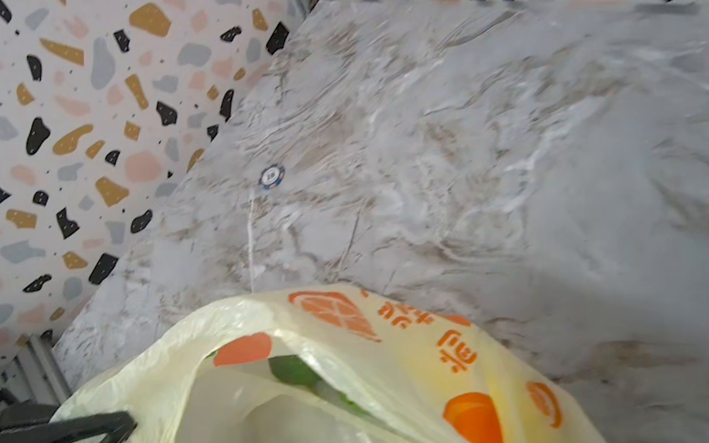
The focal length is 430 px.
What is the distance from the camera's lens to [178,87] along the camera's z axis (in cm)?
70.1

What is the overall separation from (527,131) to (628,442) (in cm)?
28.3

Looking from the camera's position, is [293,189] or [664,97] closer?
[664,97]

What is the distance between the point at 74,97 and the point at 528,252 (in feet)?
2.013

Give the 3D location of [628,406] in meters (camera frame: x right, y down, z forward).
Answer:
(0.189, 0.124, 0.328)

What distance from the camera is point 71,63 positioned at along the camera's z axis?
0.574 meters

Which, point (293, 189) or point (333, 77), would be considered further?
point (333, 77)

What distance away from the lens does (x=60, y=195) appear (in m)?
0.601

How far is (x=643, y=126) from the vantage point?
0.444 metres

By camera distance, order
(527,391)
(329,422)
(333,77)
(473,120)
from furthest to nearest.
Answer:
(333,77)
(473,120)
(329,422)
(527,391)

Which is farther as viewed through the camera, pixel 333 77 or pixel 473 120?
pixel 333 77

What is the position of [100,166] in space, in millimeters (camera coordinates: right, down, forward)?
(-401, -82, 637)

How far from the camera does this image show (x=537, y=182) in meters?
0.450

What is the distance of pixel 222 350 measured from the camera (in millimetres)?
261

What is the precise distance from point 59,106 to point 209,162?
22.2 cm

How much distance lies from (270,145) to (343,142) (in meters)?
0.120

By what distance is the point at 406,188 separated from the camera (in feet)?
1.650

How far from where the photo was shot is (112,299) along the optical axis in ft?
1.937

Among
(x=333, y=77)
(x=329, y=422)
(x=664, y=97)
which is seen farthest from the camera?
(x=333, y=77)

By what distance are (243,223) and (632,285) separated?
0.416 metres

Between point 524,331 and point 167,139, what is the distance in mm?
605

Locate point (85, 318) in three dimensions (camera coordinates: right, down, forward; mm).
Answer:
(-412, 137, 591)

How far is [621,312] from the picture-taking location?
0.364 meters
